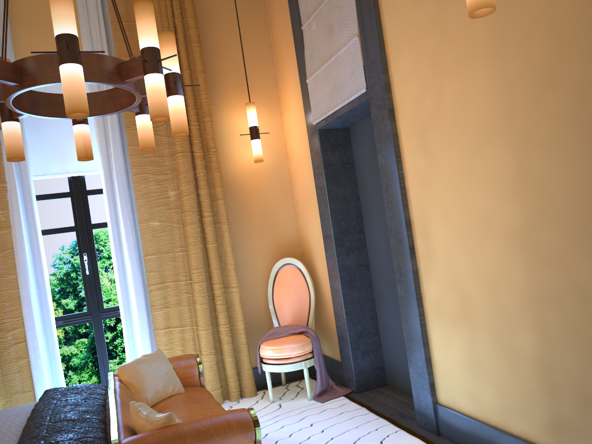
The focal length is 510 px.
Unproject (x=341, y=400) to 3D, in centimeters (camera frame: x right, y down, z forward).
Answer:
(35, 131, 401)

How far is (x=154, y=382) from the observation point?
3300 millimetres

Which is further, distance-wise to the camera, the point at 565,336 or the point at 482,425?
the point at 482,425

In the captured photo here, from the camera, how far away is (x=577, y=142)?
2.01m

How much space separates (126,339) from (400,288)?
2327 mm

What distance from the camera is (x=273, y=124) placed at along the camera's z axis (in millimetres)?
4875

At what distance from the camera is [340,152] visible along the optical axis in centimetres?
420

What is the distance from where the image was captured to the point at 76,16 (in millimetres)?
4305

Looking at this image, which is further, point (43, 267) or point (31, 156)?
point (31, 156)

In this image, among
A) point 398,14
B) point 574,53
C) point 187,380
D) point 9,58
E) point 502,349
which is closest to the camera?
point 574,53

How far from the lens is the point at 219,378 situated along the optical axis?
14.5 feet

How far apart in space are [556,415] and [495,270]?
2.29 feet

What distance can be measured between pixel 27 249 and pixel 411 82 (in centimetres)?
309

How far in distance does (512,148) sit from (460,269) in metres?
0.74

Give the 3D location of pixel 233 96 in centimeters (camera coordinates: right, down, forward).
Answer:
(-58, -126, 475)

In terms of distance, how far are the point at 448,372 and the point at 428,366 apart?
158mm

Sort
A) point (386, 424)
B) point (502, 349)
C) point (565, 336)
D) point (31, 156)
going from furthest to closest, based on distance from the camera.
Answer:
point (31, 156)
point (386, 424)
point (502, 349)
point (565, 336)

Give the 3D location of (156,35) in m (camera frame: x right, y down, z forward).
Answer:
(-0.62, -0.89, 2.30)

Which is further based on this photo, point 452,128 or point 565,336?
point 452,128

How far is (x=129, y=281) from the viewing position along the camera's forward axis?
13.9 ft

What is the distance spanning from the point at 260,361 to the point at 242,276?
0.78m

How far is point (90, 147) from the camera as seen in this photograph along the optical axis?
2.94 metres

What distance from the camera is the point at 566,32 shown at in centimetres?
199
